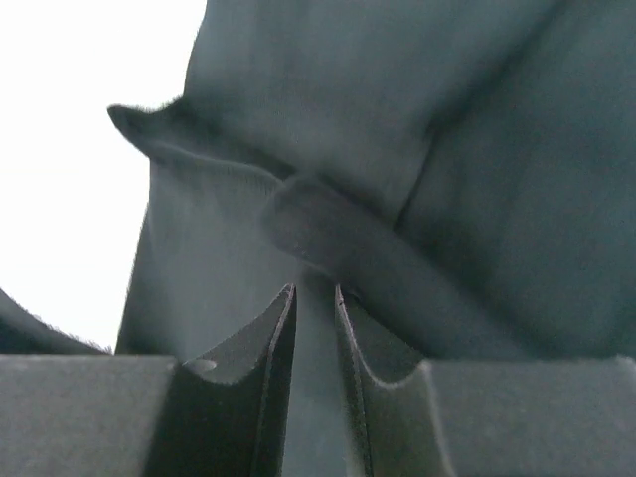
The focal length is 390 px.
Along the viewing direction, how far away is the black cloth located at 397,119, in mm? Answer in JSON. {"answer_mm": 143}
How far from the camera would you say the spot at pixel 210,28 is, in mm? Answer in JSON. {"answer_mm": 180}
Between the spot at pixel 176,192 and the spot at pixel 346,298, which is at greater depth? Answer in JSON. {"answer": "spot at pixel 176,192"}
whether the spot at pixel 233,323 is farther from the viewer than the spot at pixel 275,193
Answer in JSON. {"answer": true}
